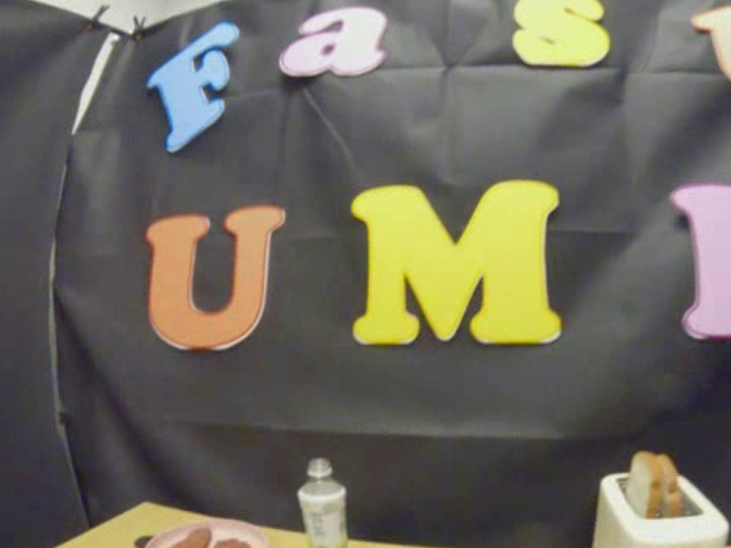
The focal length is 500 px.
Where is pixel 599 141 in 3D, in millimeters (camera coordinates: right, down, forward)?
(409, -302, 837)

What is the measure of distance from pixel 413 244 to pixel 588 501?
603 millimetres

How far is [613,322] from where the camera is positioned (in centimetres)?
76.5

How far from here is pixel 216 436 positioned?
0.92 metres

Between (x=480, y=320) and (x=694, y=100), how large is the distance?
26.52 inches

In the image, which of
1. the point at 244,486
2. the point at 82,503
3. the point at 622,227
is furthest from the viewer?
the point at 82,503

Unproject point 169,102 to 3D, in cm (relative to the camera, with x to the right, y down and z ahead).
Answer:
(-49.1, -49.2, 108.5)

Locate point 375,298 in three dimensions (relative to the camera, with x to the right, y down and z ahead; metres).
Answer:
(0.017, 0.050, 0.883)

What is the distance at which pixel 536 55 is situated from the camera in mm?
898

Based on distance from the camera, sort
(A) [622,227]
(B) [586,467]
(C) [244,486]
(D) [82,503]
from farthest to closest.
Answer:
(D) [82,503] > (C) [244,486] > (A) [622,227] > (B) [586,467]

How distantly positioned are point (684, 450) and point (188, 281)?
3.321ft

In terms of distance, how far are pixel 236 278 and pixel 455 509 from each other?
25.04 inches

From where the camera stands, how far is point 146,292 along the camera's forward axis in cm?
101.0

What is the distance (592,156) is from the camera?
0.83 meters

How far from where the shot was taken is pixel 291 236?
0.95 metres

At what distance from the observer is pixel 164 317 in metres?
0.99

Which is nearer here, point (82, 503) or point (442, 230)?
point (442, 230)

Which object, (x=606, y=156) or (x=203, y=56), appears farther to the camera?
(x=203, y=56)

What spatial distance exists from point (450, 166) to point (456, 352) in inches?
15.11

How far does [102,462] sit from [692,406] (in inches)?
49.40

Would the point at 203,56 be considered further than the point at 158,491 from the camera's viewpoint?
Yes

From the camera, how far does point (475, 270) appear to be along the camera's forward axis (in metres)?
0.85

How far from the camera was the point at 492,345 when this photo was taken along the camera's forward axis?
815 mm
